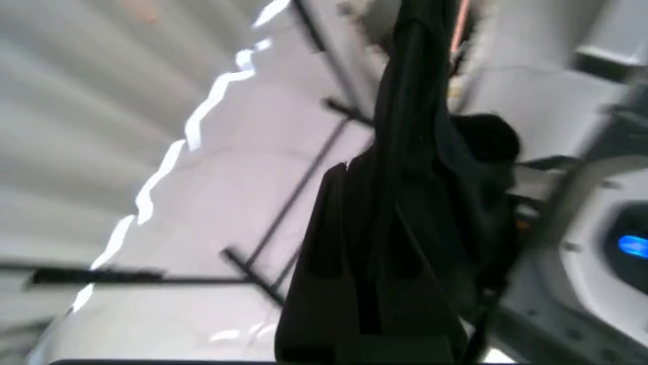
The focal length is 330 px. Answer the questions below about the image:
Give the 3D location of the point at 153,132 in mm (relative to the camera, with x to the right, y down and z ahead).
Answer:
(-715, -224, 1402)

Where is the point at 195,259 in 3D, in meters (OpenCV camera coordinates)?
(-0.508, 0.302, 1.338)

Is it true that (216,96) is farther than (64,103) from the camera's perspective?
Yes

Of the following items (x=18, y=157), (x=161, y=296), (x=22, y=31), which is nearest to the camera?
(x=22, y=31)

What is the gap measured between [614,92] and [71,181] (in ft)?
6.106

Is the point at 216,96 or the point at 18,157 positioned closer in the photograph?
the point at 18,157

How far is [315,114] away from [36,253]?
1.206 metres

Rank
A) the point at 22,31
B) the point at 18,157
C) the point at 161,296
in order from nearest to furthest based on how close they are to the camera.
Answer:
the point at 22,31
the point at 18,157
the point at 161,296

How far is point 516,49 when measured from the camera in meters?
1.115

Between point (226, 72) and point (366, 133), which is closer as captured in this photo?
point (366, 133)

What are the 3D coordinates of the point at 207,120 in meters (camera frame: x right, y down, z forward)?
(-0.524, -0.298, 1.517)

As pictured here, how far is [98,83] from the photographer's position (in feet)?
3.745

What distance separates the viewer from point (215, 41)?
1.370 metres

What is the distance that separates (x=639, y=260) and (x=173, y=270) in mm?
1425

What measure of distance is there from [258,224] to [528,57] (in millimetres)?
1119

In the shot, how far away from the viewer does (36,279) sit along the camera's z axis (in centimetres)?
56.1

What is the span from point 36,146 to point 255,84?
0.825 m

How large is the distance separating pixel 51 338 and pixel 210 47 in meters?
1.482

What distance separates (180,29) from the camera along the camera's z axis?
124.5cm

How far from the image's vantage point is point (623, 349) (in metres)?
0.249

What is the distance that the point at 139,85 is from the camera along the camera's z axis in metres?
1.256

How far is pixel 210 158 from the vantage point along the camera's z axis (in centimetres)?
145.3

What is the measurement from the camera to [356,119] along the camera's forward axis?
4.089 feet
